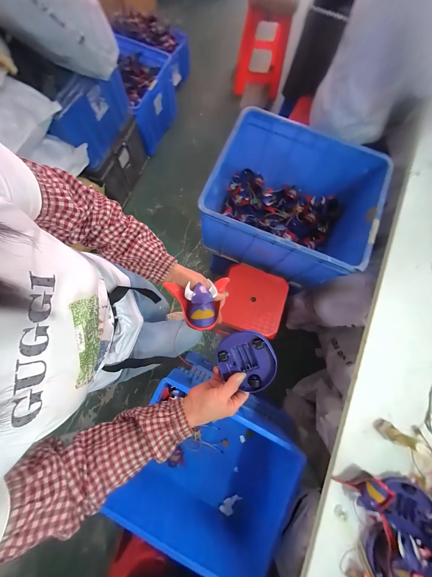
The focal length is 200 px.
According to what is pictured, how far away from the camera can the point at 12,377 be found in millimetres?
180

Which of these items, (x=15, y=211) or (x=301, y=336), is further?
(x=301, y=336)

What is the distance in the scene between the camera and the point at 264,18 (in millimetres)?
1240

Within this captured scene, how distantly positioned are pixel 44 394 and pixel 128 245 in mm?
257

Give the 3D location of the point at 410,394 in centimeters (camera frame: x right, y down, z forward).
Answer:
(52.0, 28.3, 56.5)

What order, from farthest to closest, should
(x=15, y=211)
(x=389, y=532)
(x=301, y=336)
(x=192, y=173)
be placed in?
(x=192, y=173)
(x=301, y=336)
(x=389, y=532)
(x=15, y=211)

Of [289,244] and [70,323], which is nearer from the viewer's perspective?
[70,323]

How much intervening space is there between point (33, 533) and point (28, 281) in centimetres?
28.8

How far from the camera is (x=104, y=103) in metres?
0.89

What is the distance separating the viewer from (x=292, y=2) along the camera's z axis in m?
1.19

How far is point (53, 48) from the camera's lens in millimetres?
673

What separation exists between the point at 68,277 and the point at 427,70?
1303 millimetres

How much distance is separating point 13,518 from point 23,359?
178 mm

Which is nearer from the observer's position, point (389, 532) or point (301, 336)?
point (389, 532)

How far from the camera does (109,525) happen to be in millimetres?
1068

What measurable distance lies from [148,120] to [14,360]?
1.63 m

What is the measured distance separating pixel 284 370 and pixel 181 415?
105.3 centimetres

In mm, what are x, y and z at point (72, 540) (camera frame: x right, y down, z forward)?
(-758, 1324, 1048)

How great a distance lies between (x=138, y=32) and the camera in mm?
1317

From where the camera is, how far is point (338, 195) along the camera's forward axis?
0.96 meters

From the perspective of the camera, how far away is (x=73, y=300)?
0.781ft

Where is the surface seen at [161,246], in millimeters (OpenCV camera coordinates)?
(-113, -87, 413)

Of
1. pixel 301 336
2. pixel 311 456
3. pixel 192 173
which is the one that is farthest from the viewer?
pixel 192 173
